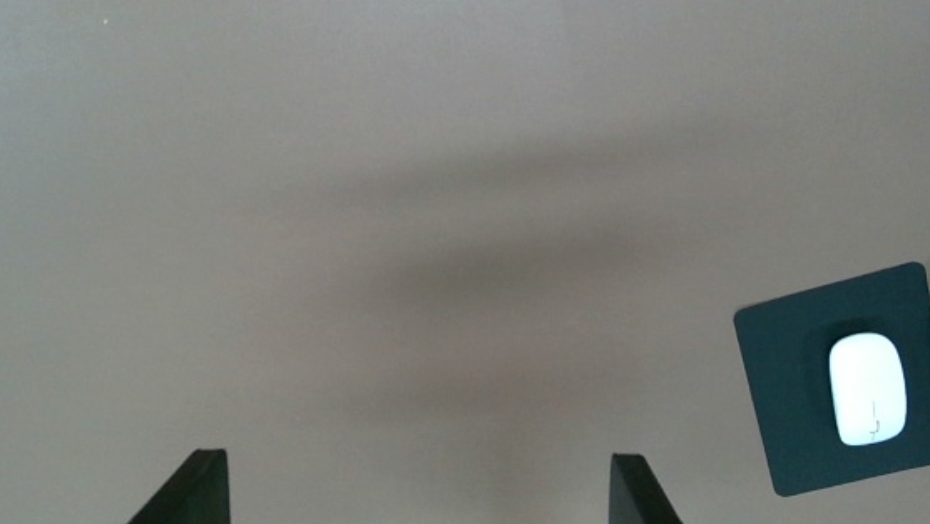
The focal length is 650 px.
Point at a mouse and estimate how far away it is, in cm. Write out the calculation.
Pixel: (865, 390)
Opposite edges: (831, 394), (904, 383)
Apparent span = √((904 − 831)² + (394 − 383)²) = 74 px
True span ≈ 6.1 cm
Depth = focal length × true span / apparent span = 650 × 6.1 / 74 = 53.6 cm
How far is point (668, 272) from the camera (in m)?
0.56
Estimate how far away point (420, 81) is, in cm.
52.9
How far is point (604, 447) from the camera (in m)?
0.62
